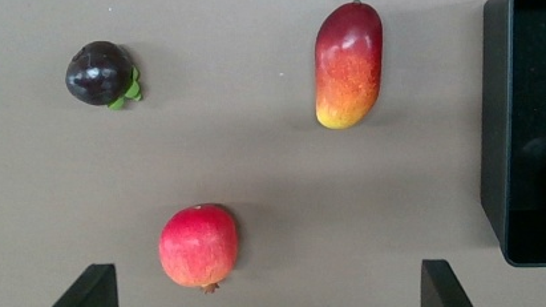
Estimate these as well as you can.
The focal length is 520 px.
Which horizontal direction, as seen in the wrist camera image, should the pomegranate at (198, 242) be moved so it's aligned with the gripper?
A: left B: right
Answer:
B: right
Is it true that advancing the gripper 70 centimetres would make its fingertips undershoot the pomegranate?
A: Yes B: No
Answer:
B: No
